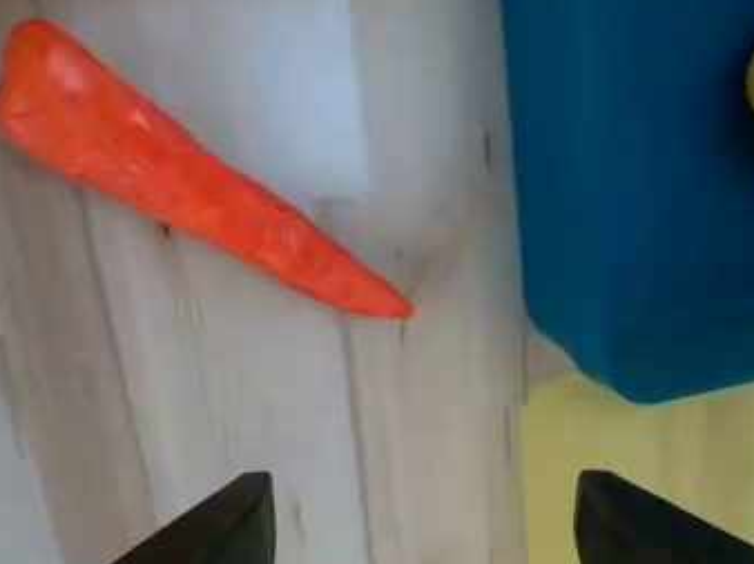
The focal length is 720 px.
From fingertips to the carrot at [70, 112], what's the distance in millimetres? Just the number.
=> 162
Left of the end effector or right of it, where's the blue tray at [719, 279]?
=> right
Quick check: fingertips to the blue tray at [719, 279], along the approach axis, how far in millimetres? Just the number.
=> 196
